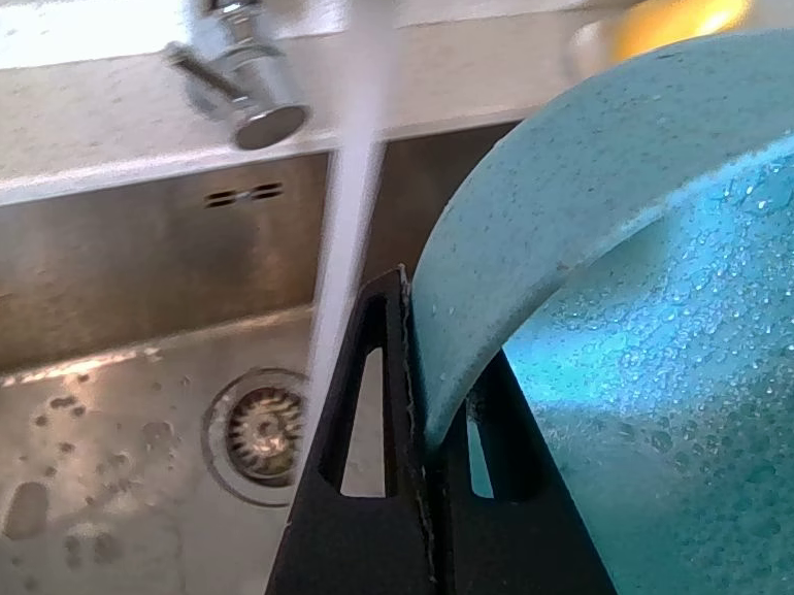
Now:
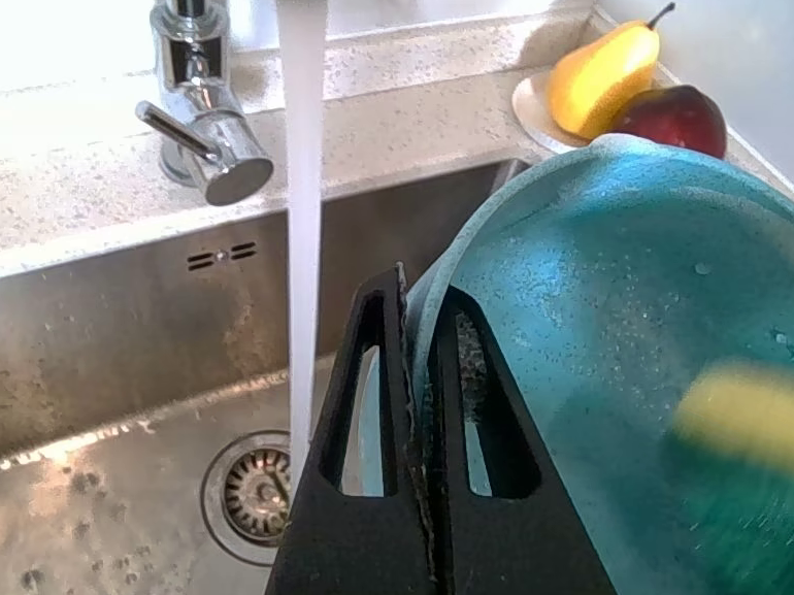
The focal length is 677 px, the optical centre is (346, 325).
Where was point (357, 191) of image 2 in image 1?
[394, 138]
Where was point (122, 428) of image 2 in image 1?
[129, 354]
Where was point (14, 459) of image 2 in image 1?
[19, 376]
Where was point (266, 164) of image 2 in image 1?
[300, 111]
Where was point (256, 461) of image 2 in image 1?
[261, 399]
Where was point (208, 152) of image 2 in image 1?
[239, 95]
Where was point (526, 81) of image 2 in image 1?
[590, 26]
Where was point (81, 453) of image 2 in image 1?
[86, 376]
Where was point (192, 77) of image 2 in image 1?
[228, 3]
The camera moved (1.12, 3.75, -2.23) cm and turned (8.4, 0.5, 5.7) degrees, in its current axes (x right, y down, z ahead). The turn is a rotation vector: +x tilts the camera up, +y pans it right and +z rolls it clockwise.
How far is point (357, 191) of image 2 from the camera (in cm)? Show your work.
In image 1: (394, 138)
Lens distortion: small
With the camera's turn undone = (394, 138) rotated by (-8.4, -0.5, -5.7) degrees = (373, 238)
Parallax in y = 238 - 191 = 47 px
Pixels from centre = 238 - 325 = -87 px
Depth = (focal length × move down - pixels from centre × move ahead) / parallax = (677 × 3.75 - (-87) × (-2.23)) / 47 = (2538.75 - 194.01) / 47 = 2344.74 / 47 = 49.9 cm
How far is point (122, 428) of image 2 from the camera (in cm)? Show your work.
In image 1: (129, 354)
Lens distortion: small
With the camera's turn undone = (129, 354) rotated by (-8.4, -0.5, -5.7) degrees = (127, 477)
Parallax in y = 477 - 428 = 49 px
Pixels from centre = 477 - 325 = 152 px
Depth = (focal length × move down - pixels from centre × move ahead) / parallax = (677 × 3.75 - 152 × (-2.23)) / 49 = (2538.75 - (-338.96)) / 49 = 2877.71 / 49 = 58.7 cm
